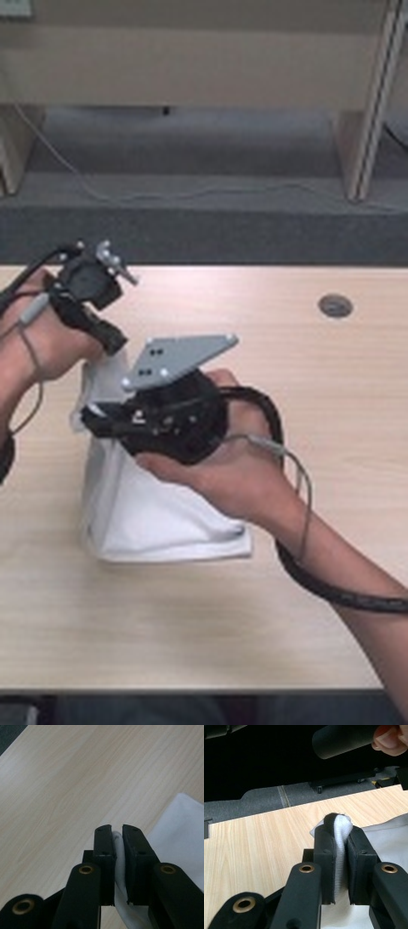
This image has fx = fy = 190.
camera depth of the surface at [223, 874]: 0.293 m
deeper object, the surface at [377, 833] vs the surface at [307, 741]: The surface at [307, 741]
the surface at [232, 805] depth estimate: 1.432 m
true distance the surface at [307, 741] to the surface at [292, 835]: 1.002 m
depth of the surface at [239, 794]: 1.277 m
